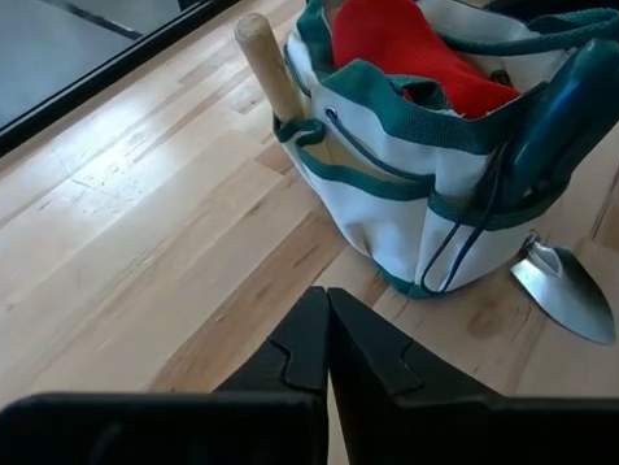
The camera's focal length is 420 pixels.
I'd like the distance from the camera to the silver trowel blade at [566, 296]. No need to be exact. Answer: 29 cm
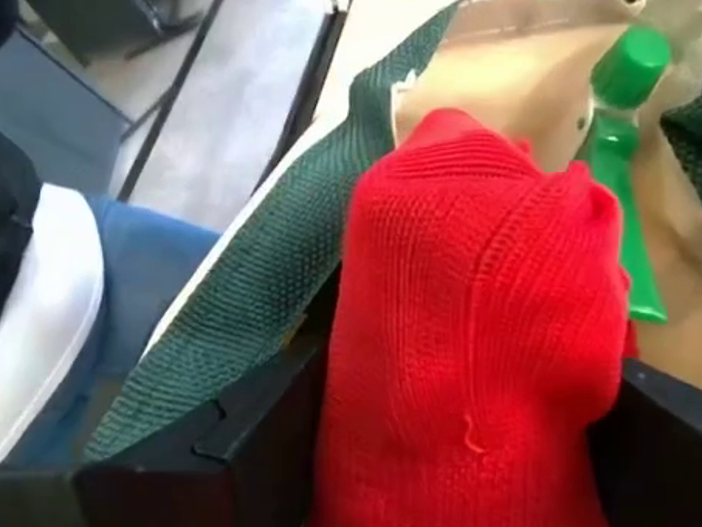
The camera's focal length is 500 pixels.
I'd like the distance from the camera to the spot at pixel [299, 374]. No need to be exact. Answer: 8 cm
